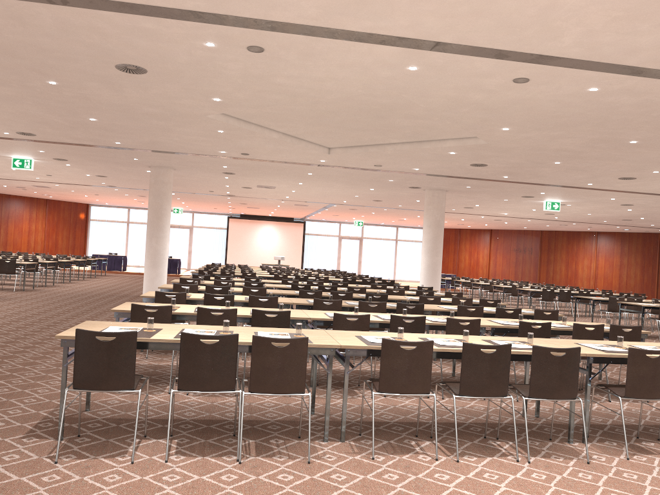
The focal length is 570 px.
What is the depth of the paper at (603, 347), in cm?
567.3
